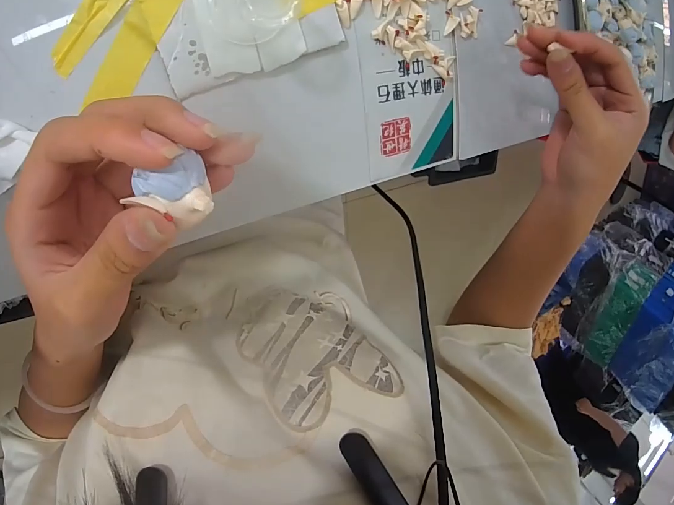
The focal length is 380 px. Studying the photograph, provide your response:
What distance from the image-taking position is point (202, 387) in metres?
0.202

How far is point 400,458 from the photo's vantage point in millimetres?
184

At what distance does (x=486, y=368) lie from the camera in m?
0.272

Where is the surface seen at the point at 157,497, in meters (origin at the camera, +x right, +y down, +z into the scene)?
(-0.085, 0.131, 0.152)

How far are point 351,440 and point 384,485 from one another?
32 mm

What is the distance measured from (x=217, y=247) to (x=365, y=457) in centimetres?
19.5

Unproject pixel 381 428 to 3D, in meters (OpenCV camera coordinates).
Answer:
(0.029, 0.099, 0.200)

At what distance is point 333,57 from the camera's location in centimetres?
17.9

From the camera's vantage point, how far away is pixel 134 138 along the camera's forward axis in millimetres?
88

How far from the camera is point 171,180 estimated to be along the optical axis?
100 millimetres

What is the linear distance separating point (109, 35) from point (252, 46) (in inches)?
2.61

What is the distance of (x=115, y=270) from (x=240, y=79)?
0.358 feet

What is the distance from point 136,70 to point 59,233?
81mm

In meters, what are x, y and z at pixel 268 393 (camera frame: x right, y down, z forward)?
(-0.037, 0.083, 0.209)

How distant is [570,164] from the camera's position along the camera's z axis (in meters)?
0.192

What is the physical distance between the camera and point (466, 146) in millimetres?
250

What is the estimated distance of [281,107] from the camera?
0.183 metres
